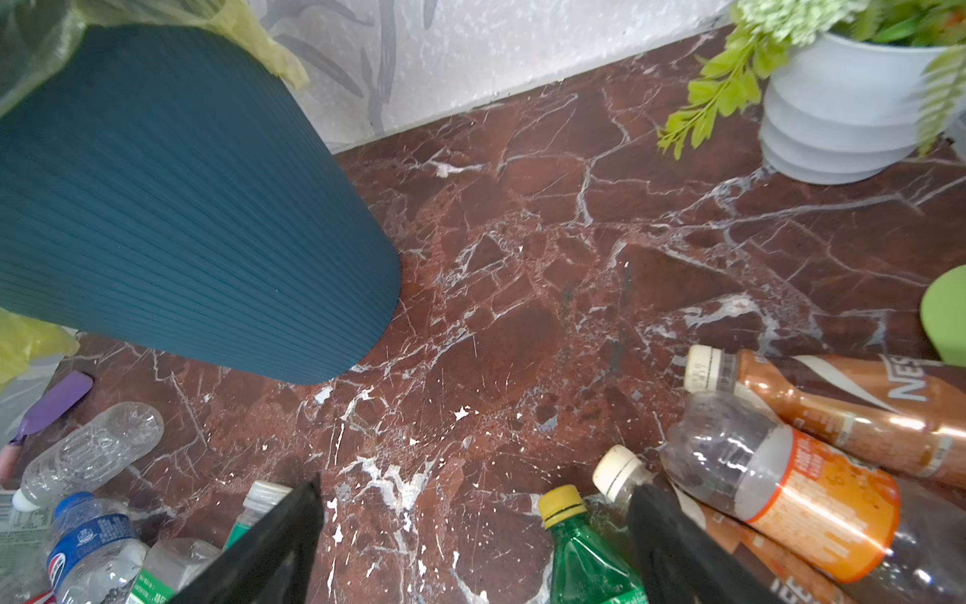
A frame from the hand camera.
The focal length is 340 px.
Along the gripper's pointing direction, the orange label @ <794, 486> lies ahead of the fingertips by 52 millimetres.
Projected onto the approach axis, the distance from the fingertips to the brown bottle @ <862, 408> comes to 77 millimetres.
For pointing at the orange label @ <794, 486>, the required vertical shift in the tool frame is down.
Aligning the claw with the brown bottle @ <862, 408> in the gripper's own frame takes 207 millimetres right and 39 millimetres down.
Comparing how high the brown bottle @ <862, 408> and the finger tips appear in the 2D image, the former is higher.
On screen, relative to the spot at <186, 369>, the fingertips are lower.
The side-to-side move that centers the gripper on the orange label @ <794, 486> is 160 millimetres right.
